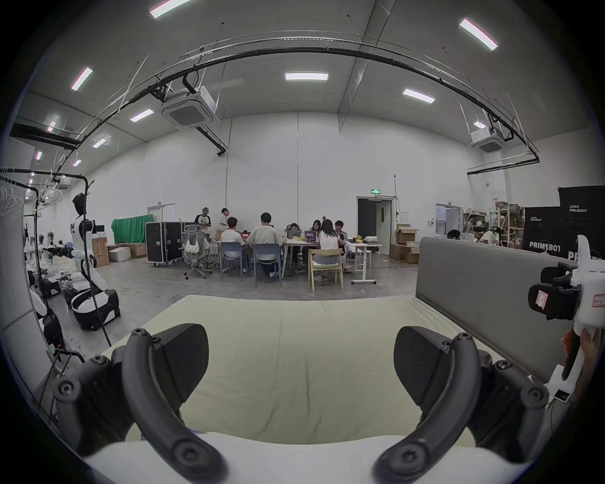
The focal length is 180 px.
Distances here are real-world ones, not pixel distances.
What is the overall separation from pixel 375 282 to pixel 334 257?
3.377 ft

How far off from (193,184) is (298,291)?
5.91 metres

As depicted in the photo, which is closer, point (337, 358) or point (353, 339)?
point (337, 358)

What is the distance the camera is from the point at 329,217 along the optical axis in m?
6.10

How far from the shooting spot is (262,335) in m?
0.88

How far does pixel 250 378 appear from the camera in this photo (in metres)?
0.56

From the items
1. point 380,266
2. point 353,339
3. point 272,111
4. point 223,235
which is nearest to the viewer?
point 353,339

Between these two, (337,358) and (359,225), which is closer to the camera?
(337,358)

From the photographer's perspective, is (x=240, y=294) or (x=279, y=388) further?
(x=240, y=294)

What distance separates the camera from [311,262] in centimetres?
307.4

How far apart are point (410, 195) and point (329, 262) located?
5.29m

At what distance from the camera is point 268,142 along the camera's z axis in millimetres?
5795

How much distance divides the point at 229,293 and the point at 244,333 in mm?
2100

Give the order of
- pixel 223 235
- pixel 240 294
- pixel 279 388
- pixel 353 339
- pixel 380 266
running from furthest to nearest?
pixel 380 266
pixel 223 235
pixel 240 294
pixel 353 339
pixel 279 388

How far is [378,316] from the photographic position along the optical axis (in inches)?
42.02

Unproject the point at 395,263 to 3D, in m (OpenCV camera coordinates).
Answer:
(2.862, 0.637, 5.046)

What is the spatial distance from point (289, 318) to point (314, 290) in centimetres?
197.8

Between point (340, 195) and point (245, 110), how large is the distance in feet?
15.83

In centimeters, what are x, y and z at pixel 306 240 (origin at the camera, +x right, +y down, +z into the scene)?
(7.7, -4.4, 382.1)

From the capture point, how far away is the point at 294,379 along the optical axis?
57.3 centimetres

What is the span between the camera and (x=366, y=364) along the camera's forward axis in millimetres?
638

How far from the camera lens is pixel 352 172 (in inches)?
234.49

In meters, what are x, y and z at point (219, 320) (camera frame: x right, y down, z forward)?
(-0.536, 0.500, 1.007)
